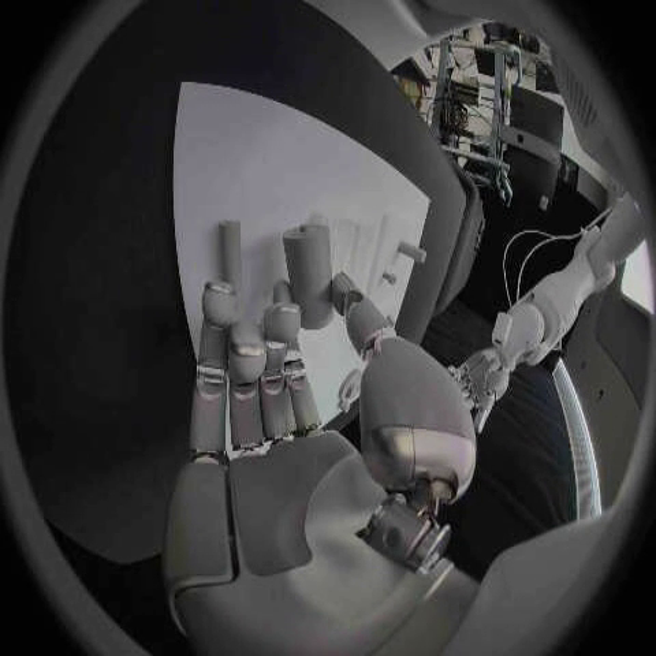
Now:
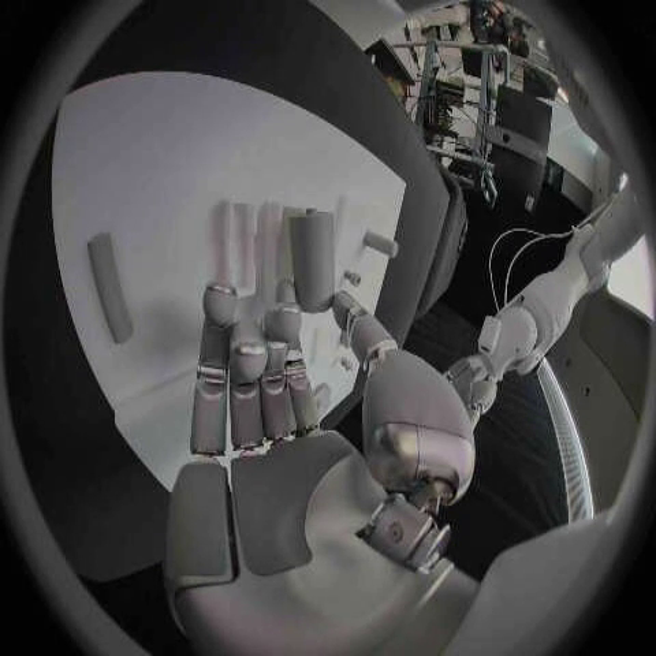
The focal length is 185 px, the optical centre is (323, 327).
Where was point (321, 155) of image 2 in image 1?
[370, 181]
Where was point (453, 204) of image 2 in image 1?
[469, 203]
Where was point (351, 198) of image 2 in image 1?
[389, 214]
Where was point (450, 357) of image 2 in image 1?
[467, 353]
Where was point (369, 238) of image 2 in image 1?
[402, 246]
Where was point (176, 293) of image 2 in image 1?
[266, 286]
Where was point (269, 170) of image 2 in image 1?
[336, 195]
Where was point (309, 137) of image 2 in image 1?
[362, 168]
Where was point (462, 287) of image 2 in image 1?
[479, 286]
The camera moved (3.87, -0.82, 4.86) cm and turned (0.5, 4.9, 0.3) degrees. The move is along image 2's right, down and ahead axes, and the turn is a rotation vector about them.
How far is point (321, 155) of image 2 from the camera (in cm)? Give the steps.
In image 1: (370, 181)
Lens distortion: too large to triangulate
Depth ≈ 14.0 cm
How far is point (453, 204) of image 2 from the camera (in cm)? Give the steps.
In image 1: (469, 203)
Lens distortion: too large to triangulate
Depth ≈ 71.5 cm
